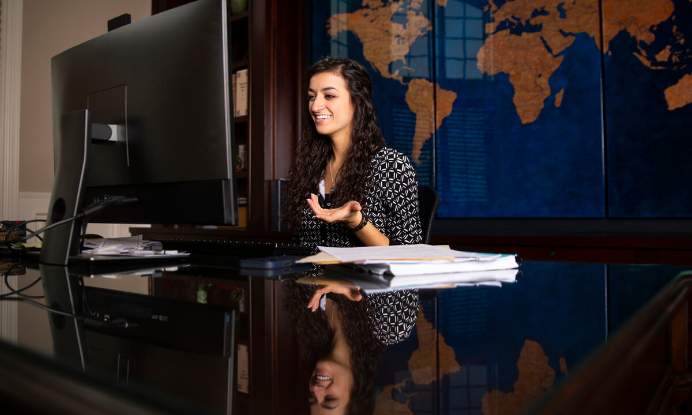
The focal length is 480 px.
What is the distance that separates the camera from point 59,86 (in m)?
1.24

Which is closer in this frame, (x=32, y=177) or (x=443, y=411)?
(x=443, y=411)

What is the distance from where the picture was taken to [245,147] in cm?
329

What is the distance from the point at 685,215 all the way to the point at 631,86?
2.19ft

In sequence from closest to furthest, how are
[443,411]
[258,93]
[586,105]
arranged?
1. [443,411]
2. [586,105]
3. [258,93]

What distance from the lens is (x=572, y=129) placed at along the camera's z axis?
2.46 m

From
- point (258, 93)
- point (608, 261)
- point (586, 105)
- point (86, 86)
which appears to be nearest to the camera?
point (86, 86)

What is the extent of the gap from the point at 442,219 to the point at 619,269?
6.20 feet

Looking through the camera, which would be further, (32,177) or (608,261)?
(32,177)

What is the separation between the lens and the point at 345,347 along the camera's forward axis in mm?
413

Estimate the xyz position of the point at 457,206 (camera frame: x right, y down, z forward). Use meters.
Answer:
(0.64, 0.00, 2.75)

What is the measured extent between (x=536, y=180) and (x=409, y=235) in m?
1.18

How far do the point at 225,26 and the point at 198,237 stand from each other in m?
2.50

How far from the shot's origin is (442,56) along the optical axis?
2805 mm

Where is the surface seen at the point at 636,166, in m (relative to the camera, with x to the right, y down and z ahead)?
(1.42, -0.20, 2.32)

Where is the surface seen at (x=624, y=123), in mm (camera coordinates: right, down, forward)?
(1369, -413, 2342)

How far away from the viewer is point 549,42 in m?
2.51

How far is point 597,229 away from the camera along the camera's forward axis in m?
2.43

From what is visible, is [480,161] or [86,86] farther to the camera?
[480,161]

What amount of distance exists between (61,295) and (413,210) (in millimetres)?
1266

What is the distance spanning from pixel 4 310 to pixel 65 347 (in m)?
0.25

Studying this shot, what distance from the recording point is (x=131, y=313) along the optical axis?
1.82 feet

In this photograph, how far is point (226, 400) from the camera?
0.97 feet
